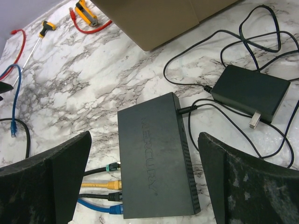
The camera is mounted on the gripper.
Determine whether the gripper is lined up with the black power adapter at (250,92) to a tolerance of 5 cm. nope
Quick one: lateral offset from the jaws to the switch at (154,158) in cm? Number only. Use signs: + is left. -1.1
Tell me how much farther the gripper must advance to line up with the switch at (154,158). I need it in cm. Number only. 3.1
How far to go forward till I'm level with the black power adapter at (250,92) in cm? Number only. 6.8
